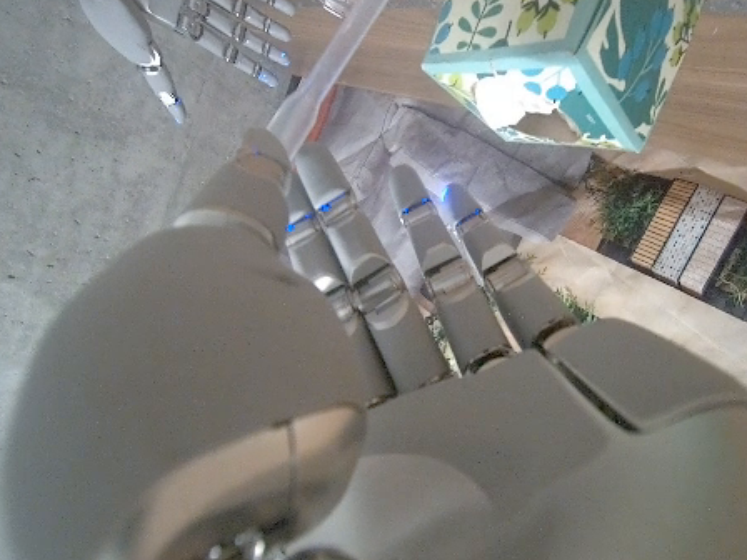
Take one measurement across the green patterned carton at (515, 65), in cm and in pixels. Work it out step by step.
Physical span ≈ 15.7 cm
Endpoints: (422, 65), (677, 65)
Apparent span = 677 − 422 = 255 px
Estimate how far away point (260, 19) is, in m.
0.42
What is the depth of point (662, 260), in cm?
48.5
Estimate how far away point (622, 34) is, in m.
0.19
